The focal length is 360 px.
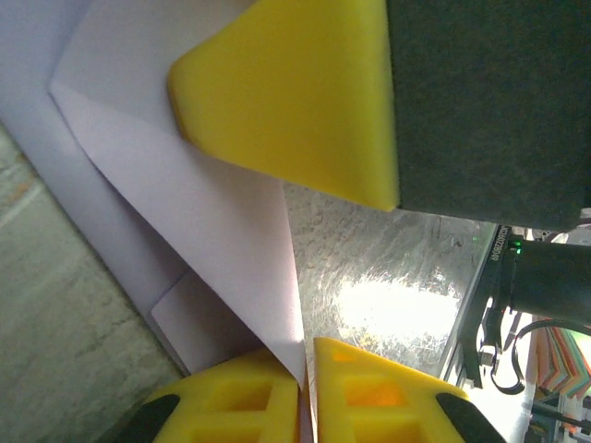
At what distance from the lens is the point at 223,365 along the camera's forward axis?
75mm

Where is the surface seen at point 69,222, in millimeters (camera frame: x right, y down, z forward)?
(-36, 0, 57)

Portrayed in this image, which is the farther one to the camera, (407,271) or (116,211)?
(407,271)

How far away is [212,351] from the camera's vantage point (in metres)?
0.08

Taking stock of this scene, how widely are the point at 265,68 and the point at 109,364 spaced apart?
0.06 meters

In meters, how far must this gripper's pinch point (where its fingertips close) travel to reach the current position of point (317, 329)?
0.02

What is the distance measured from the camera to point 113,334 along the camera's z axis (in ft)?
0.21

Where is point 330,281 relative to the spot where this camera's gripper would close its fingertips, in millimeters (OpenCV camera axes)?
(8, -16, 23)

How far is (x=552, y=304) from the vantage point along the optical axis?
10.71 inches

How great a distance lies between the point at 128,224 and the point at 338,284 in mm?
74

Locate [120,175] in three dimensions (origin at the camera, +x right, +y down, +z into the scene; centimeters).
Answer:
(-3.0, -0.8, 6.1)

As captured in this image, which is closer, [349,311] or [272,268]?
[272,268]

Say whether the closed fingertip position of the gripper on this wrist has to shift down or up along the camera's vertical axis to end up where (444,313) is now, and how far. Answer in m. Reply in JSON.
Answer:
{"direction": "down", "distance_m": 0.019}

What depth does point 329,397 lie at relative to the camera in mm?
63

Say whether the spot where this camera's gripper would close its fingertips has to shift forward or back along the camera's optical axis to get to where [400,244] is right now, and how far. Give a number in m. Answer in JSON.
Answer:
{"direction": "forward", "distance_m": 0.063}

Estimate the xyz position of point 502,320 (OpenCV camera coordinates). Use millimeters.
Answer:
(156, 76, 276)

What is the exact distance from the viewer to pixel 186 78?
6.0 cm

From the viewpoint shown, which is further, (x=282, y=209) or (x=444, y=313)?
(x=444, y=313)

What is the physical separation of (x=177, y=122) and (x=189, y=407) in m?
0.05

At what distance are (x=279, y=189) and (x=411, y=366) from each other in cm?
13.5

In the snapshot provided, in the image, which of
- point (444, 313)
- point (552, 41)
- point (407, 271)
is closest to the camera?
point (552, 41)

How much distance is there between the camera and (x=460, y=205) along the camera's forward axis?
53 millimetres

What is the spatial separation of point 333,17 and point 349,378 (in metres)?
0.06

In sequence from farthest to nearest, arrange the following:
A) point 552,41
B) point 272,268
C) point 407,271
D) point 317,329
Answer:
point 407,271, point 317,329, point 272,268, point 552,41

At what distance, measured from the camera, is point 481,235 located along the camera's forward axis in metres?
0.27

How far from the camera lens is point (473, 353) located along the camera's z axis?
0.25m

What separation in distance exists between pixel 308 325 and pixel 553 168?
0.253 feet
